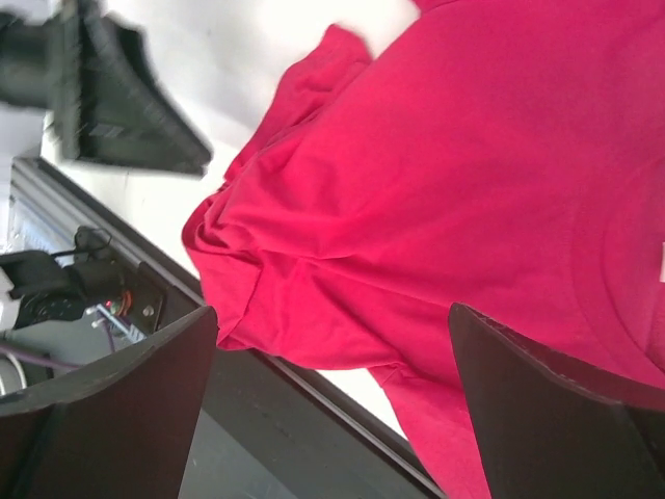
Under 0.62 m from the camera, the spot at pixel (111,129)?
Yes.
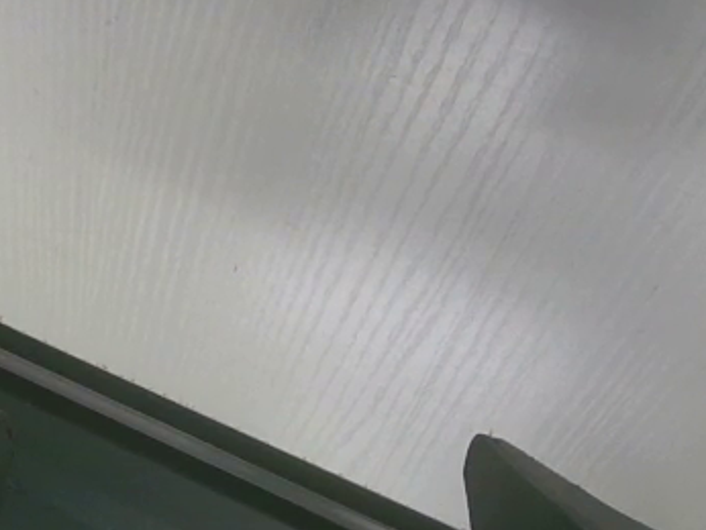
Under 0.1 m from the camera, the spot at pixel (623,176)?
No.
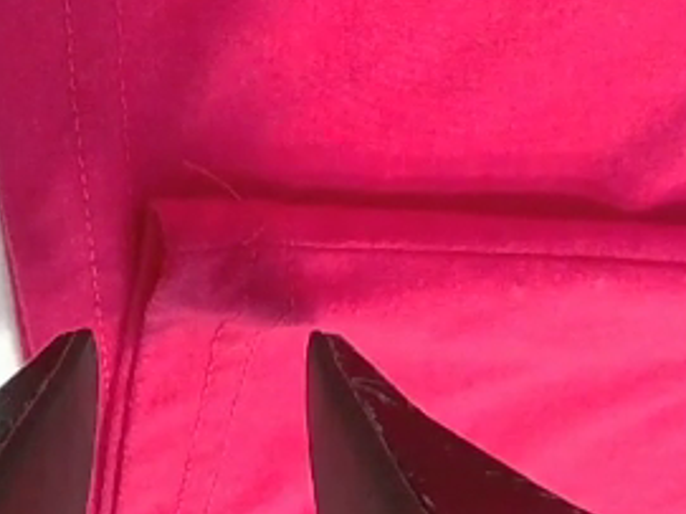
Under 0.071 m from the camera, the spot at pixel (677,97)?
No.
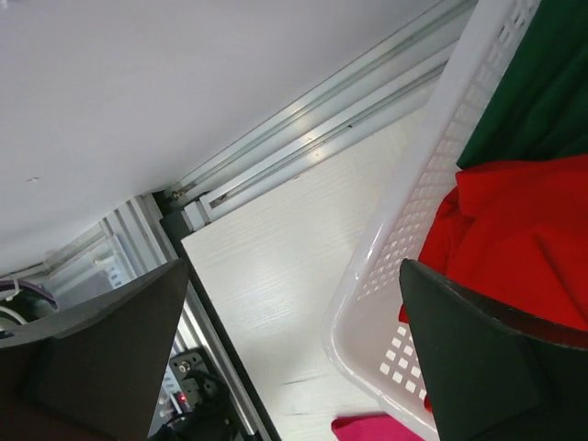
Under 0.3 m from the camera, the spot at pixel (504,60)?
Yes.
